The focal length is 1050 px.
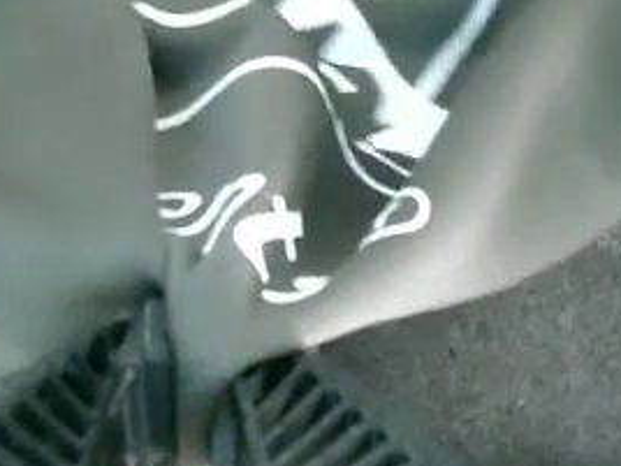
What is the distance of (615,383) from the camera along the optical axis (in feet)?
0.804

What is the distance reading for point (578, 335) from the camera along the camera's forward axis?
0.796ft

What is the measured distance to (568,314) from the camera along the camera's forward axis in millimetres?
242

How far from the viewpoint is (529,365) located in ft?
0.802

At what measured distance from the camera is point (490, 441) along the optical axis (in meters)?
0.249

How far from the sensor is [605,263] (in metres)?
0.238
